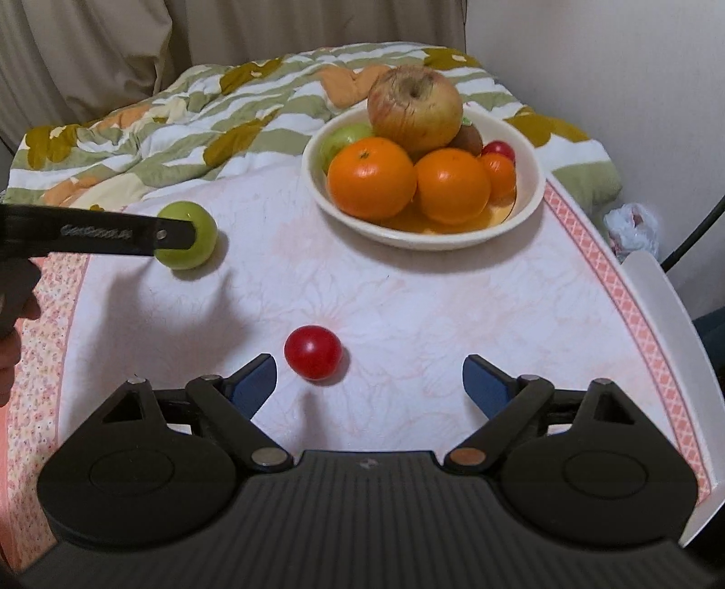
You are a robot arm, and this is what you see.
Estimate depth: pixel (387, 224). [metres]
~0.241 metres
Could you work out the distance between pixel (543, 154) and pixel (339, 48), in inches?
~36.5 inches
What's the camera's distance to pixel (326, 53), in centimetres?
~97.8 centimetres
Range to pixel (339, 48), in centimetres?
~101.4 centimetres
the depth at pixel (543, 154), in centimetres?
~45.5 centimetres
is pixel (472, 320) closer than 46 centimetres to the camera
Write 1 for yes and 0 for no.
1
